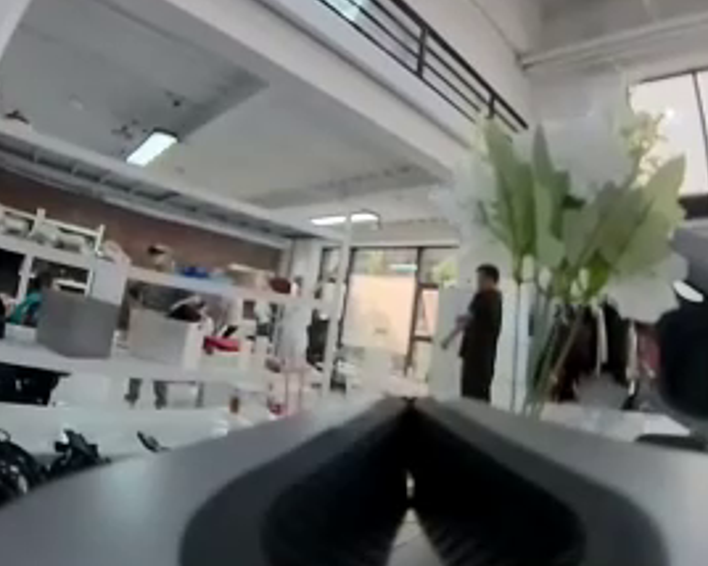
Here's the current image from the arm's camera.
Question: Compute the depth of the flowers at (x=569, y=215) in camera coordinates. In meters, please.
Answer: Estimated at 0.177m.

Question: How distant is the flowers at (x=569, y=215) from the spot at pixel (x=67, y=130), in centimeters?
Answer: 498.2cm or so.

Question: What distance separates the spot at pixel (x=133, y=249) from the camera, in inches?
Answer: 237.3in from the camera.

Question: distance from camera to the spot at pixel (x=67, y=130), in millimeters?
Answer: That's 3671mm.

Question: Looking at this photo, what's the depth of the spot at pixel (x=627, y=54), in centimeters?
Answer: Close to 386.6cm.

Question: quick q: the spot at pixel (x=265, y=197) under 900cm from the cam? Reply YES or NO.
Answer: YES

